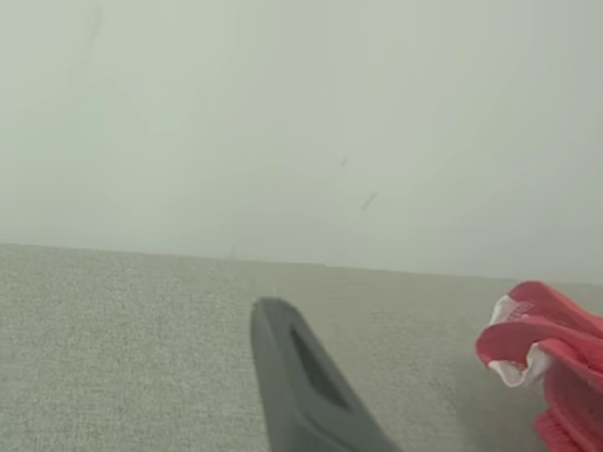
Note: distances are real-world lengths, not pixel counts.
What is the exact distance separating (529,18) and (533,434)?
0.425 metres

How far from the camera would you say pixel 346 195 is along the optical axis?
0.666 m

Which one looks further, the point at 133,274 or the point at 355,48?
the point at 355,48

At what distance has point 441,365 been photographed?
381mm

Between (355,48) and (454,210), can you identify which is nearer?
(355,48)

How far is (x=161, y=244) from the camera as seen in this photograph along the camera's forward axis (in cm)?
63.2

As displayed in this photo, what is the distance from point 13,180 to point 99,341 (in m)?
0.306

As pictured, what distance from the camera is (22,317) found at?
0.335 meters

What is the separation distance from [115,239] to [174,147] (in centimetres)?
10.2

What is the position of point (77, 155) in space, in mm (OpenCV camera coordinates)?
(-196, -66, 579)

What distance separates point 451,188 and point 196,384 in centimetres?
43.7

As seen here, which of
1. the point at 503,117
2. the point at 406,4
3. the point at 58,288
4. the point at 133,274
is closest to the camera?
the point at 58,288

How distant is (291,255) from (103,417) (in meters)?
0.410

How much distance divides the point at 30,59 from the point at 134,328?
30.9 cm

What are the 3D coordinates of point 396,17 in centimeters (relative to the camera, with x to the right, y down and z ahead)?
(7.4, -17.4, 62.0)

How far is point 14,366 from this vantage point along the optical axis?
0.952 ft

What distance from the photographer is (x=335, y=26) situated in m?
0.608

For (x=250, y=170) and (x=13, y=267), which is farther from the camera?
(x=250, y=170)

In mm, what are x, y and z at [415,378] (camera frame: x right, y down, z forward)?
(57, 78, 361)

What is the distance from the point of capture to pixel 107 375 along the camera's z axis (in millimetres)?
300

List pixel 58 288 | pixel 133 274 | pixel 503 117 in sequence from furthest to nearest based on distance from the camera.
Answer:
pixel 503 117 → pixel 133 274 → pixel 58 288

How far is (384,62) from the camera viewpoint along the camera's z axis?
632 mm

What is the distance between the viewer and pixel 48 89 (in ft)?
1.816
